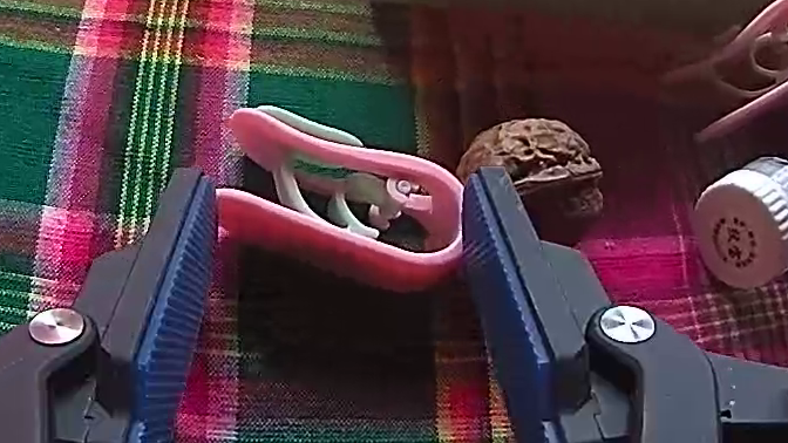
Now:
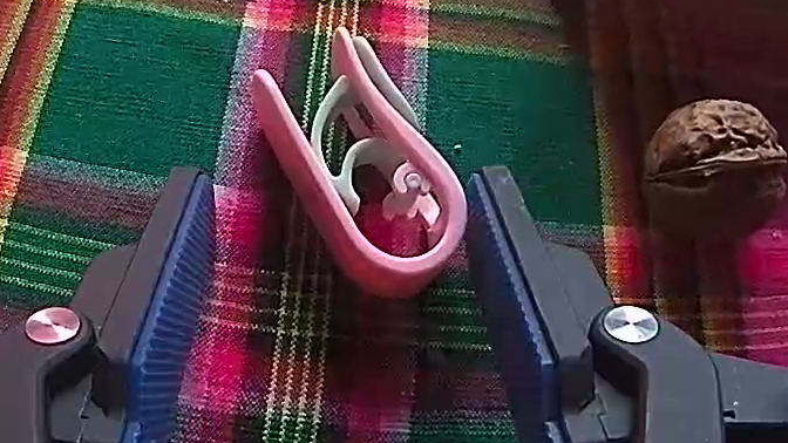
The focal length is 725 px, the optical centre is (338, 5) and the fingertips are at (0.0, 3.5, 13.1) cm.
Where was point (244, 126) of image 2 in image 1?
[73, 150]
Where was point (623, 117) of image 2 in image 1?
[446, 134]
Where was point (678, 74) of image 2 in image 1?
[504, 90]
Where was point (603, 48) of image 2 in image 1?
[426, 67]
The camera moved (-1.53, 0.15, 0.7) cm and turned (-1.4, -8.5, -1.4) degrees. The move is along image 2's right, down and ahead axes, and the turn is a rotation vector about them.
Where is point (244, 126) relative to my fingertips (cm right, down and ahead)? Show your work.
Same point in image 1: (73, 150)
Lens distortion: too large to triangulate
Estimated depth ≈ 13.9 cm
Right of the camera = (x - centre x) · depth / focal length = (244 - 338) · 13.9 / 725 = -1.8 cm
Down from the camera = (y - centre y) · depth / focal length = (126 - 5) · 13.9 / 725 = 2.3 cm
Offset = (right, down, depth) - fingertips = (-1.8, 2.3, 13.9) - (0.0, 3.5, 13.1) = (-1.8, -1.2, 0.8) cm
Between the fingers? maybe
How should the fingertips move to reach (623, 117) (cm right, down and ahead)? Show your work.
Same point in image 1: (446, 134)
Lens distortion: too large to triangulate
Estimated depth ≈ 14.7 cm
Right of the camera ≈ 6.2 cm
Down from the camera ≈ 2.4 cm
Offset = (right, down, depth) - fingertips = (6.2, 2.4, 14.7) - (0.0, 3.5, 13.1) = (6.2, -1.1, 1.6) cm
Between the fingers? no
